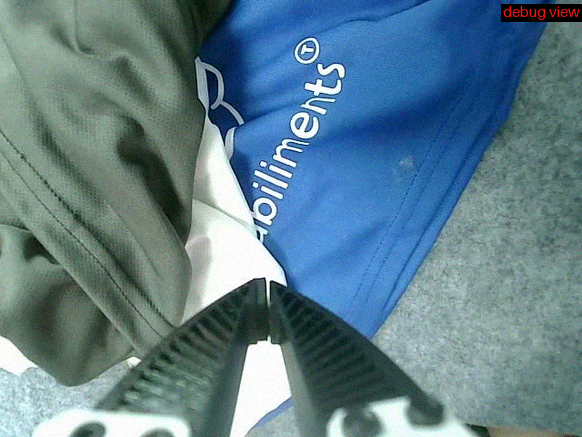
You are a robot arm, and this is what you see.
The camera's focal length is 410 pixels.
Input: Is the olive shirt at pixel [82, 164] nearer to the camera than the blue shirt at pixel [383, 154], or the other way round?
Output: the olive shirt
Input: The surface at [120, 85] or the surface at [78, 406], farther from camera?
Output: the surface at [78, 406]
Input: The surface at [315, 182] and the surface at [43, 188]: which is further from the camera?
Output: the surface at [315, 182]
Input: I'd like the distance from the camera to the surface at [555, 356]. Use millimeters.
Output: 212 mm
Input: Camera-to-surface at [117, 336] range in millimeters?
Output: 206 mm
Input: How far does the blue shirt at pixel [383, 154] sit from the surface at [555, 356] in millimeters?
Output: 138 mm
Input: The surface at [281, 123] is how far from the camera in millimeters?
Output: 196 mm
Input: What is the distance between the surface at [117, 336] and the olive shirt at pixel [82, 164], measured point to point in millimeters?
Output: 90 mm
